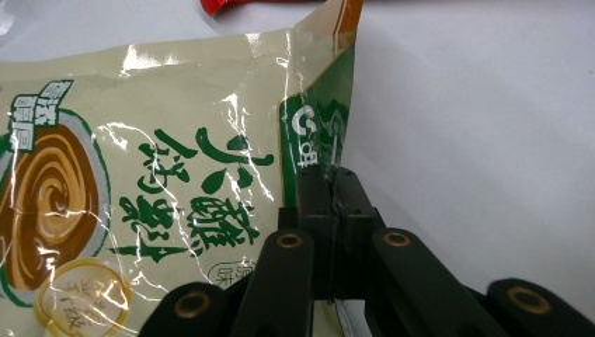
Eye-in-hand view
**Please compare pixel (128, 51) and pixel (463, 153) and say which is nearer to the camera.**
pixel (463, 153)

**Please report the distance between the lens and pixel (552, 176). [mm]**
106 mm

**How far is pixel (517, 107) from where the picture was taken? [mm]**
113 mm

